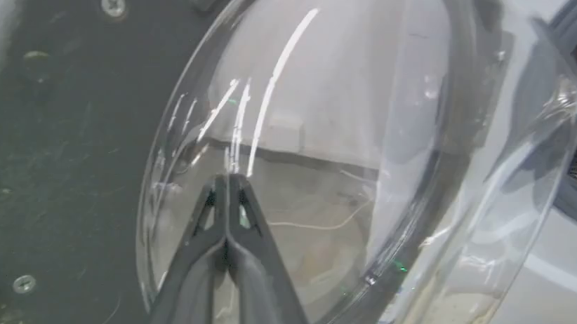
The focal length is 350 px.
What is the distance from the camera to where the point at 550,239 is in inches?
18.40

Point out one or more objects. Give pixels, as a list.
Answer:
- washing machine door (1, 224)
- glass (351, 132)

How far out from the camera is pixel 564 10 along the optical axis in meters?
0.37

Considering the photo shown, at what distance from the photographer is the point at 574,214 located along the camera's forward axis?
44.7cm

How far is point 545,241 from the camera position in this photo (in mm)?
470

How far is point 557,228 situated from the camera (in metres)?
0.46

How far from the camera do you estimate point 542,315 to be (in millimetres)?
503

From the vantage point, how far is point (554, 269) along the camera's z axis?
473 millimetres
